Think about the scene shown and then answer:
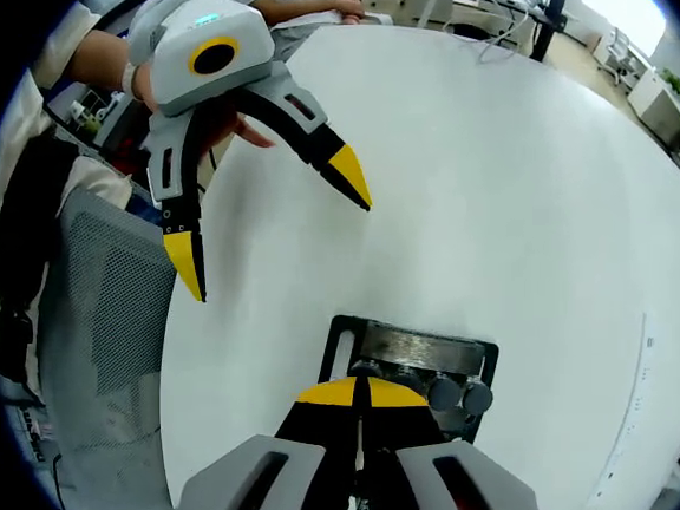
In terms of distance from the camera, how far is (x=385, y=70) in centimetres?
27.4

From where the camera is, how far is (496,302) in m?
0.17

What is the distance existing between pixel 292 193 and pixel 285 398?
0.612 feet

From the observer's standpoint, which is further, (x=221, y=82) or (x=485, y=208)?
(x=485, y=208)

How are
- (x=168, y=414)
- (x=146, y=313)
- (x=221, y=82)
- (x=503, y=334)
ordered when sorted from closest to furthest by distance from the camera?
(x=221, y=82) → (x=503, y=334) → (x=168, y=414) → (x=146, y=313)

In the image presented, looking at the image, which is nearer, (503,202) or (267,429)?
(267,429)

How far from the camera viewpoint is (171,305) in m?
0.22

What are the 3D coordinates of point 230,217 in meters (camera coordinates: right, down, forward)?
(-0.112, -0.038, 0.238)

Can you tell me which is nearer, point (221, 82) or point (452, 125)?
point (221, 82)

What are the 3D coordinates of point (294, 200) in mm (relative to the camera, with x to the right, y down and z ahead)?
(-43, -52, 231)

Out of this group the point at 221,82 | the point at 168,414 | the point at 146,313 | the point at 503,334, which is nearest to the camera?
the point at 221,82

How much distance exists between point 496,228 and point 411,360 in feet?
0.47

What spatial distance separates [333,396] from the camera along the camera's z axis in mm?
86

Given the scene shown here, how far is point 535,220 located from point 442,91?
19.5cm

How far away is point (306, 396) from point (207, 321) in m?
0.17

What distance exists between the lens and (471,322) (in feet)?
0.57

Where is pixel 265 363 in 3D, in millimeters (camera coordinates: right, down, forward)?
(-65, 91, 193)

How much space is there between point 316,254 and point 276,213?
0.06m

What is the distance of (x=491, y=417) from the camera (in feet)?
0.48

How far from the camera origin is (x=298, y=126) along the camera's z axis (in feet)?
0.51

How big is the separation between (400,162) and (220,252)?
0.646 feet

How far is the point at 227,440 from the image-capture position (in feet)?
0.58

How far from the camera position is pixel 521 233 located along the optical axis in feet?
0.61
